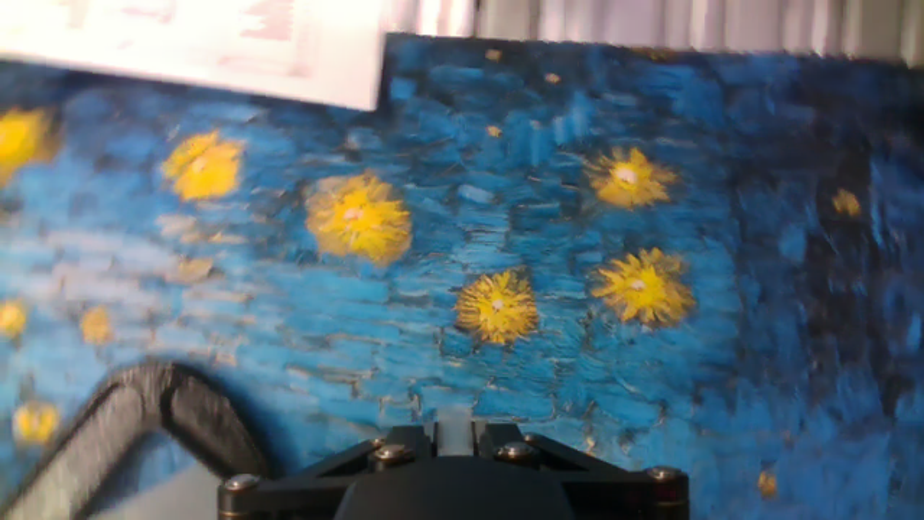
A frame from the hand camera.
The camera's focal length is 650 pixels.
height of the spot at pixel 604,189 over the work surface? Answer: 0.0 cm
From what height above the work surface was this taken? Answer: 41.6 cm
